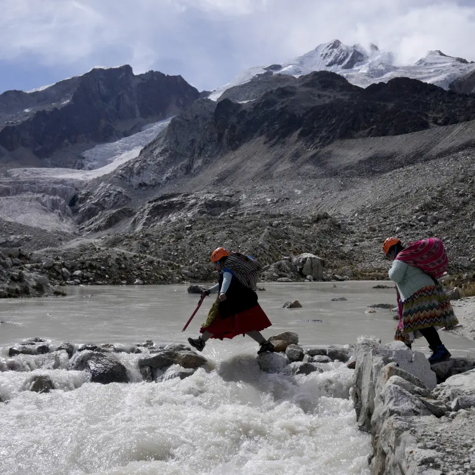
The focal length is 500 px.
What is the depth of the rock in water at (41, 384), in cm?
603.5
